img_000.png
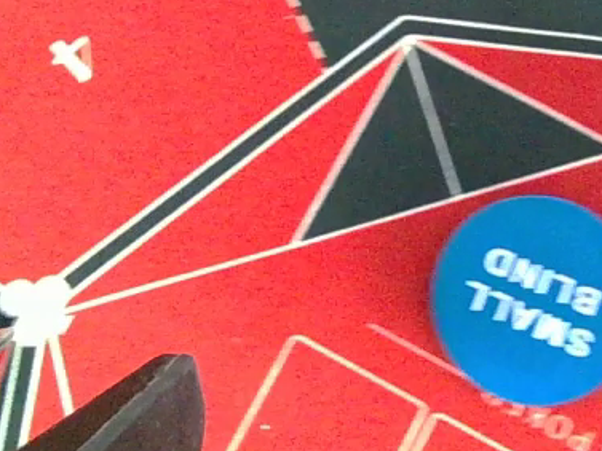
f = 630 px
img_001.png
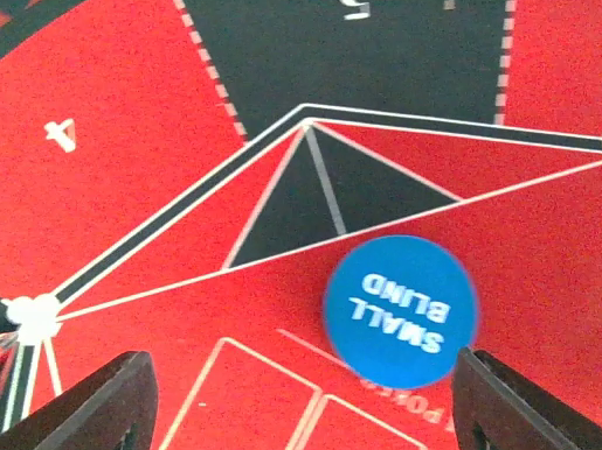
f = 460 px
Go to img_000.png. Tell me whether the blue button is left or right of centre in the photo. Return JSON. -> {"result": "right"}
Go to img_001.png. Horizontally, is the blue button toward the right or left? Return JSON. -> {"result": "right"}
